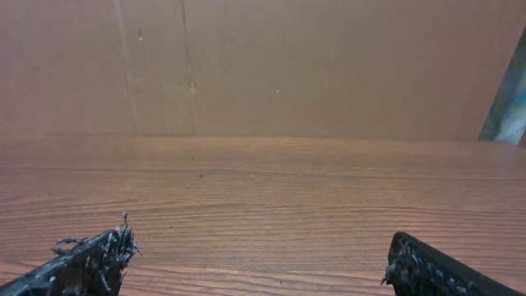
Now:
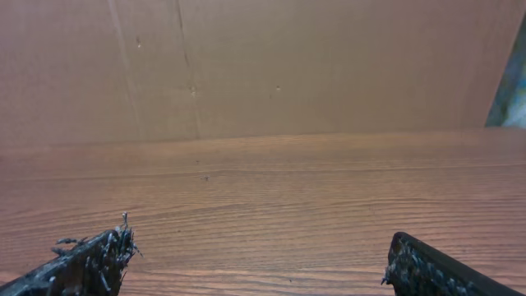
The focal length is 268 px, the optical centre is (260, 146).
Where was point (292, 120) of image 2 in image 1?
[290, 122]
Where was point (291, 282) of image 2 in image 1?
[281, 284]
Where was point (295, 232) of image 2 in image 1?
[287, 234]
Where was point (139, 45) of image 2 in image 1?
[140, 38]
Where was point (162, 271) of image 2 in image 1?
[152, 267]
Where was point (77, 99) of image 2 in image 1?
[74, 89]
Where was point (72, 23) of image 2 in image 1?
[74, 11]
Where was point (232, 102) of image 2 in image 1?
[230, 101]
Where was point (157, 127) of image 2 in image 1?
[153, 122]
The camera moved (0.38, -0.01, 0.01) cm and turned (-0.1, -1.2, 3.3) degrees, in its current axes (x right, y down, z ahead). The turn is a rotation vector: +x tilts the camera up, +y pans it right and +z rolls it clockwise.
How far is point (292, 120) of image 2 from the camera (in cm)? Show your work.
Same point in image 1: (290, 122)
Lens distortion: small
Without the rotation = (290, 122) rotated by (0.1, 1.2, -3.3) degrees = (294, 120)
Disparity in x = 294 - 292 = 2 px, too small to triangulate
Depth ≈ 62.4 cm
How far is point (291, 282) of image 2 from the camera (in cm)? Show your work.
Same point in image 1: (281, 284)
Lens distortion: small
Without the rotation = (281, 284) rotated by (0.1, 1.2, -3.3) degrees = (295, 282)
Disparity in x = 295 - 291 = 4 px, too small to triangulate
Depth ≈ 28.4 cm
